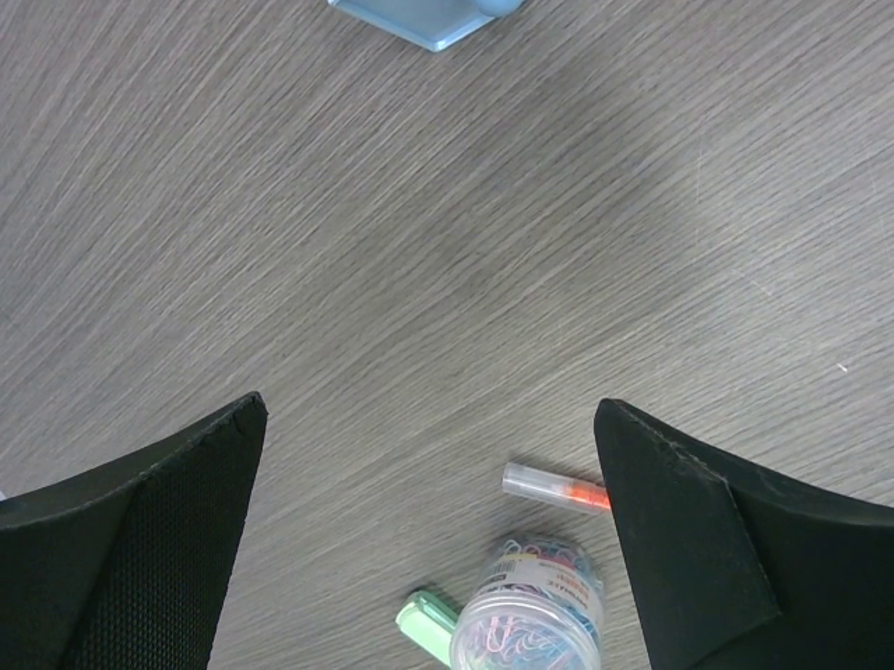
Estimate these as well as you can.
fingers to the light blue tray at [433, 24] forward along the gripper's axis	145 millimeters
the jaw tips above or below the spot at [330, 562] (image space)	above
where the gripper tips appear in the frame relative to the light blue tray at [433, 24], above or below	below
